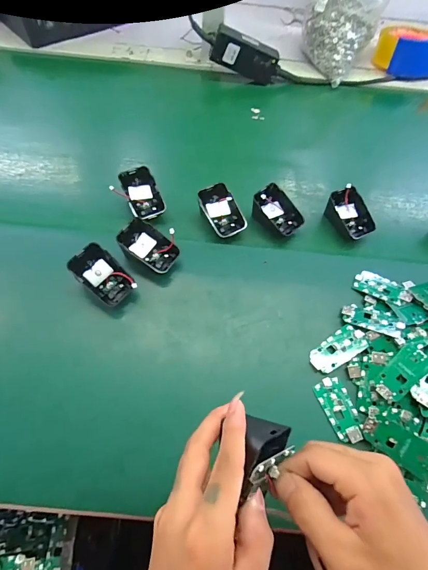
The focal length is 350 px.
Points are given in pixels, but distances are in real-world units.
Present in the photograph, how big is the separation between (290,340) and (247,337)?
4.9 centimetres

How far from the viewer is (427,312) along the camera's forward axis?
1.266 ft

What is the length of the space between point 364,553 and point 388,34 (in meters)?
0.809

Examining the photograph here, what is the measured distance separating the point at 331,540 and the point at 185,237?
345mm

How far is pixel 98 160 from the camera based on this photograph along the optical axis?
529mm

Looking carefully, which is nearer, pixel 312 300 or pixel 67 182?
pixel 312 300

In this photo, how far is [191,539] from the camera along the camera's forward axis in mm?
185

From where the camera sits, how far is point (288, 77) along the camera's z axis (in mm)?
649

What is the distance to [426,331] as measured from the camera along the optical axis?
38.0cm

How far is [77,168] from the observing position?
513mm

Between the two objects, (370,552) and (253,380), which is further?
(253,380)

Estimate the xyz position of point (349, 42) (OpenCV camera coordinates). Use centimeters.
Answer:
(24.3, -43.5, 62.8)

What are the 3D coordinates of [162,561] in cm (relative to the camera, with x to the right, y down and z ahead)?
(-2.8, 15.5, 19.5)

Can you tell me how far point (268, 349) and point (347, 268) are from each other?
0.155 m

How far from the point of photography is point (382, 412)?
0.350 meters

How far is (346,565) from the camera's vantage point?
0.197m

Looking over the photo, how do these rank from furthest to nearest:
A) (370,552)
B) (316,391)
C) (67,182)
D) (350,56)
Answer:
(350,56) → (67,182) → (316,391) → (370,552)

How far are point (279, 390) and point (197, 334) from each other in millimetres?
105

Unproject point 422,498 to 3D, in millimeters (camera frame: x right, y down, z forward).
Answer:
(192, 197, 322)

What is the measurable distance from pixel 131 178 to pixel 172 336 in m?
0.218

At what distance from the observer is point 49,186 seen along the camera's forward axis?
0.489m

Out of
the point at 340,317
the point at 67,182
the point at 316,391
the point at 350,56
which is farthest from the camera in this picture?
the point at 350,56

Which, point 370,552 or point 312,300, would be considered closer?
point 370,552
